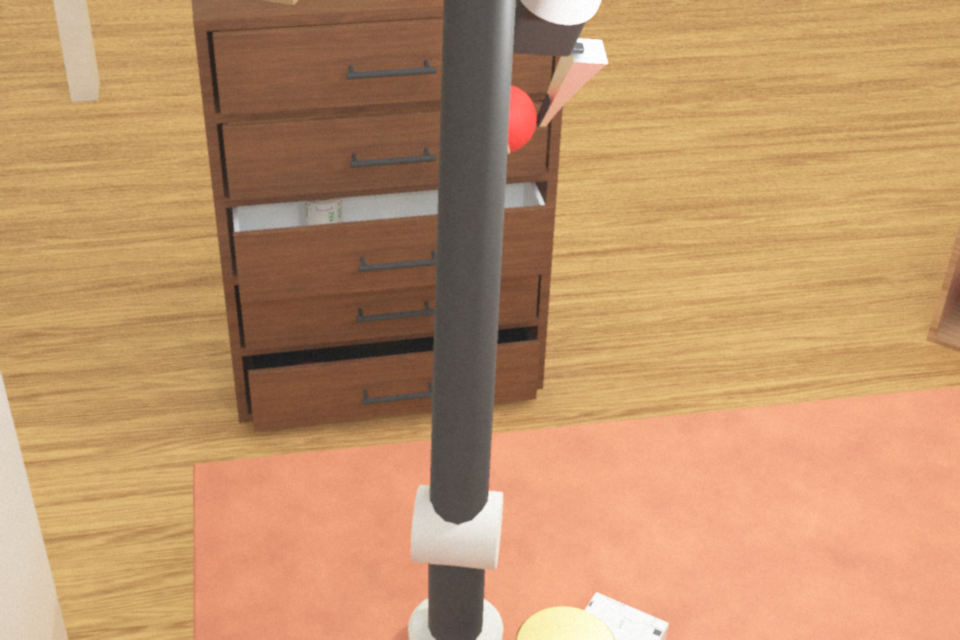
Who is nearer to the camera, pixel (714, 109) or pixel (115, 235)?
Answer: pixel (115, 235)
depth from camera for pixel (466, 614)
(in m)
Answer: 1.09
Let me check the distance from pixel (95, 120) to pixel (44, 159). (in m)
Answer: 0.22
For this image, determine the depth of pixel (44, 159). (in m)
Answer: 3.17
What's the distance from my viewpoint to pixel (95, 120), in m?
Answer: 3.33
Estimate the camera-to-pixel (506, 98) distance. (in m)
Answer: 0.88
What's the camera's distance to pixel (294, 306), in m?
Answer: 2.27
